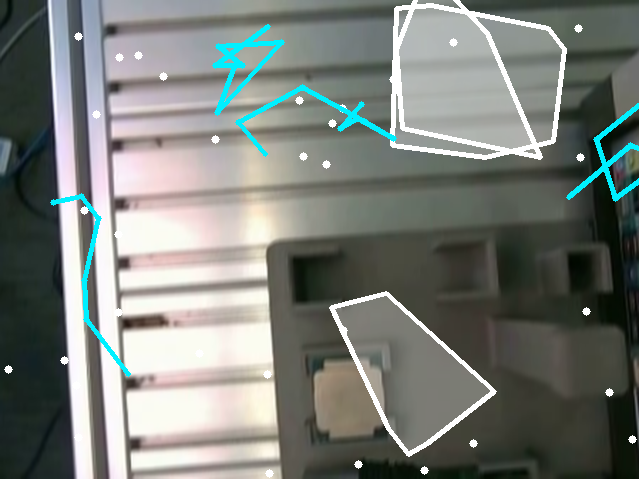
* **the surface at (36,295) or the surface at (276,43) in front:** The surface at (276,43)
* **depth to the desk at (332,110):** 387 mm
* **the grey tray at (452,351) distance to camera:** 360 mm
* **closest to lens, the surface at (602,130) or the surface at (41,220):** The surface at (602,130)
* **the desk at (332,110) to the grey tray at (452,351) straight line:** 181 mm
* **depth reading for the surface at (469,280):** 364 mm
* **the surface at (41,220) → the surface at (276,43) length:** 998 mm
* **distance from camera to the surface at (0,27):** 1276 mm
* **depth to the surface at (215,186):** 385 mm
